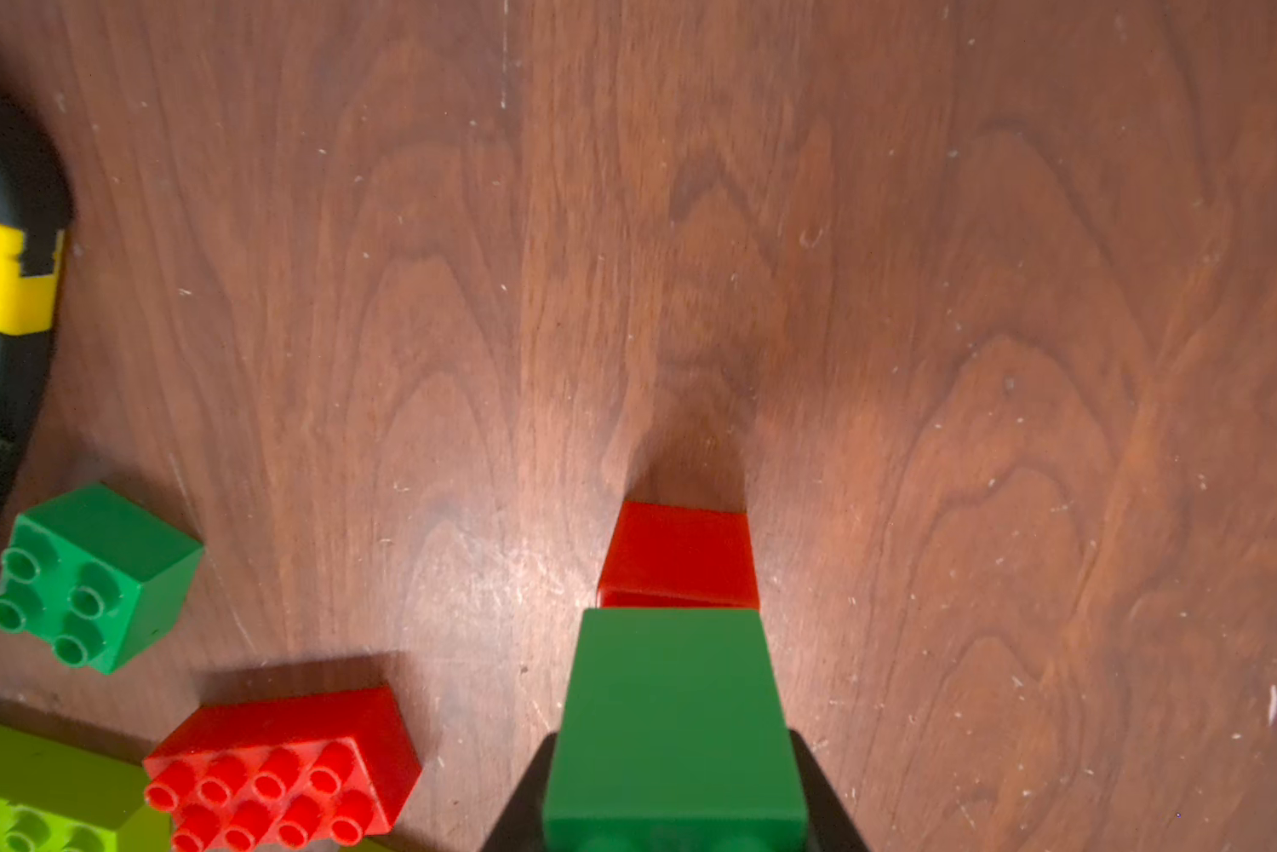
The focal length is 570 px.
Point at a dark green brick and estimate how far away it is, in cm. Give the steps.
Pixel: (672, 792)
Endpoints: (547, 785), (800, 785)
Apparent span = 800 - 547 = 253 px
Physical span ≈ 3.1 cm
Distance = focal length × physical span / apparent span = 570 × 3.1 / 253 = 7.0 cm
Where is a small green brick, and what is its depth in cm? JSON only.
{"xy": [100, 568], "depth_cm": 13.6}
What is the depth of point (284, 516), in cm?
15.1
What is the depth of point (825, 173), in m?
0.124
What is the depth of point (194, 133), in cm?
12.4
